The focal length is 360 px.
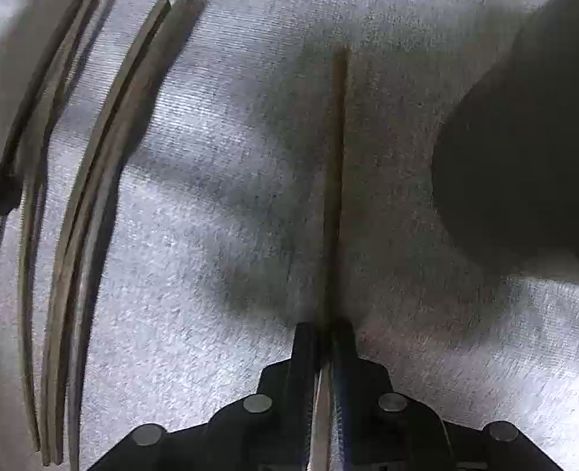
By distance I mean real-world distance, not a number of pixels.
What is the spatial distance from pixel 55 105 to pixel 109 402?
0.13 meters

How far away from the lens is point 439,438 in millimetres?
62

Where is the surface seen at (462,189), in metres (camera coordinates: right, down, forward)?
(0.056, -0.015, 0.106)

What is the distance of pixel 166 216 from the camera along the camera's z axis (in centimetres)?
12.4

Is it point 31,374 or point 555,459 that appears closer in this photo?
point 555,459

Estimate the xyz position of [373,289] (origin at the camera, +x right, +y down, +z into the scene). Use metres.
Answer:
(0.028, 0.018, 0.116)

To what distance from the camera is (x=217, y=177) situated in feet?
0.40

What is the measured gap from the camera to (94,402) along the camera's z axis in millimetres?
128

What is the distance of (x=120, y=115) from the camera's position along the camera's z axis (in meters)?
0.12

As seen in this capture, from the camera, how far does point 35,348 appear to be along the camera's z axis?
0.13 m

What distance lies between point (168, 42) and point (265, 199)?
7.8cm

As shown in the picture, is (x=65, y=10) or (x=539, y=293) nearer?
(x=539, y=293)

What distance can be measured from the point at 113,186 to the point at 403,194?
10.7 centimetres

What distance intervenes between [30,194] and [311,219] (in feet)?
0.42

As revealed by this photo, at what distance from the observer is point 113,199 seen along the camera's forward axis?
12.7 centimetres

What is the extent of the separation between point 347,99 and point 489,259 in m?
0.07

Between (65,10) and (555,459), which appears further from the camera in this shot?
(65,10)

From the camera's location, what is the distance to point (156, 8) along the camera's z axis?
0.413 ft

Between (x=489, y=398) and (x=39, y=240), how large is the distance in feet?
0.65

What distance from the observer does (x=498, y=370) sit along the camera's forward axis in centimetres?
10.9

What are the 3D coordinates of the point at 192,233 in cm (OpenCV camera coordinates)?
(-3.4, -0.1, 12.3)
